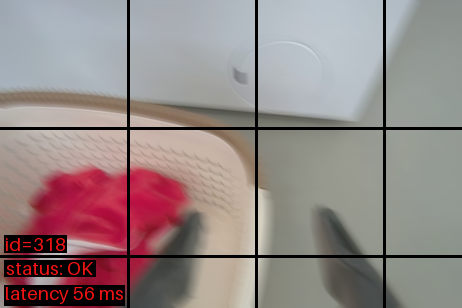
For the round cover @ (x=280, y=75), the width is 0.10 m.
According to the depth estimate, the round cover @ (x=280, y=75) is 0.29 m from the camera.
